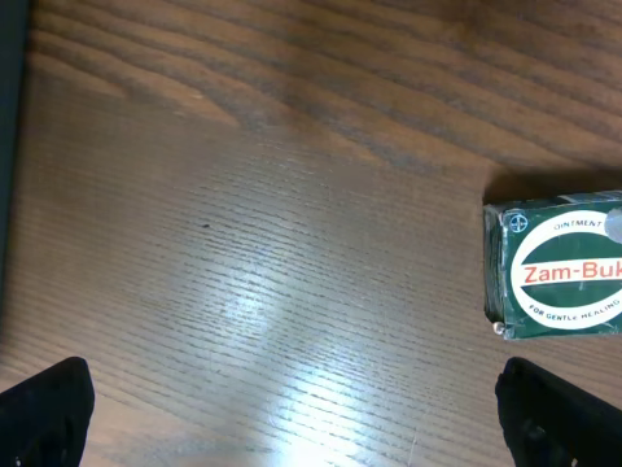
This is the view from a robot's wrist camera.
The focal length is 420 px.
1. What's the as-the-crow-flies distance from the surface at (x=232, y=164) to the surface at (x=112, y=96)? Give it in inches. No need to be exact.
~3 in
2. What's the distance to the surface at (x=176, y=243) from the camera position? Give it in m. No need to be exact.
Around 0.23 m.
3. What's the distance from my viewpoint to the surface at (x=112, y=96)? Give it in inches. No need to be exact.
Looks like 8 in.
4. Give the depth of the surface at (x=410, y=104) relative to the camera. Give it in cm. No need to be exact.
Approximately 20 cm.
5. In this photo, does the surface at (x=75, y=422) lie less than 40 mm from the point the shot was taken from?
no
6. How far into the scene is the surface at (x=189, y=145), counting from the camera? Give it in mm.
It's about 213 mm away.
